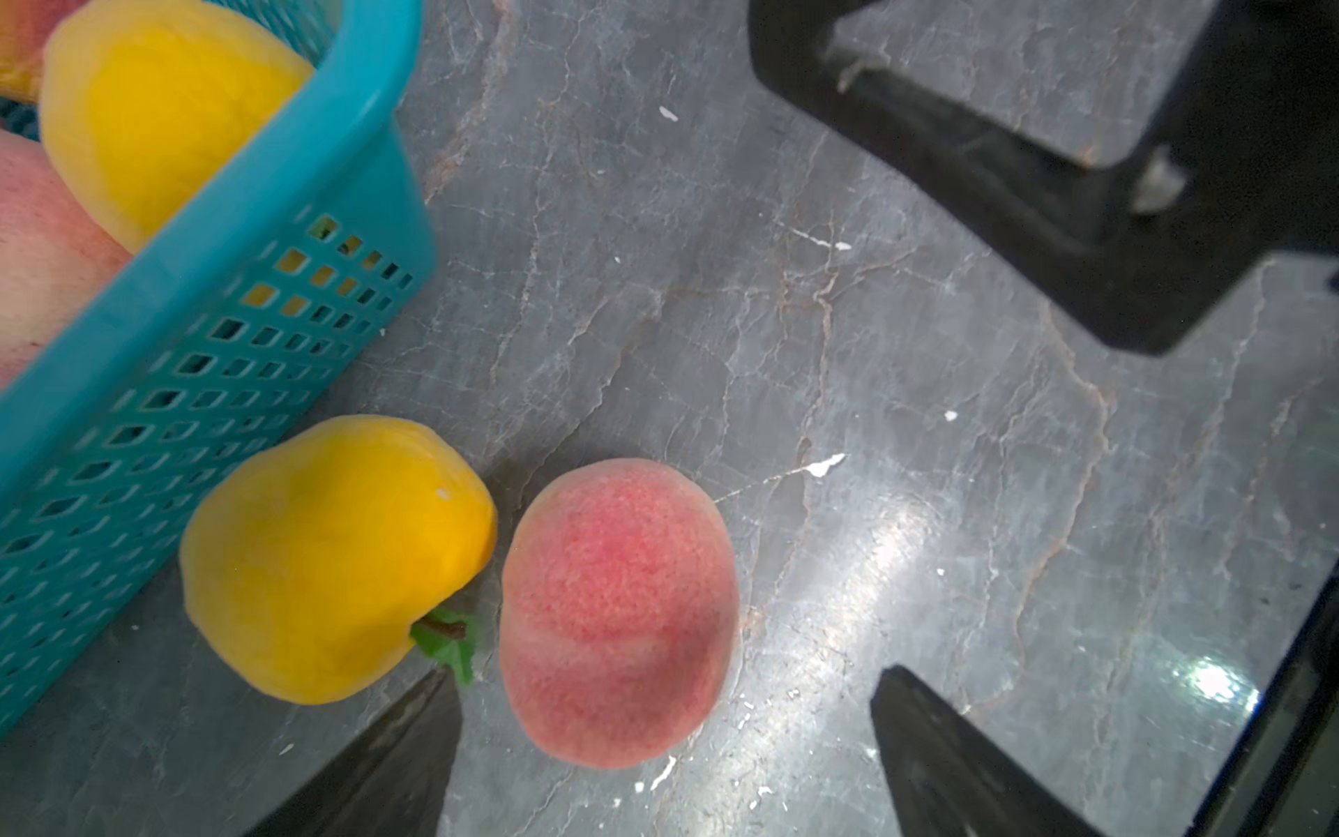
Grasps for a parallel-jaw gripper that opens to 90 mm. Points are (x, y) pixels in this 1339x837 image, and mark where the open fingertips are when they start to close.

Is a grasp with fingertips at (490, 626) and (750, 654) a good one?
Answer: Yes

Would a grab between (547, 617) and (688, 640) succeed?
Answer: No

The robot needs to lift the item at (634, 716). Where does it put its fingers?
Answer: [[478, 610], [766, 583]]

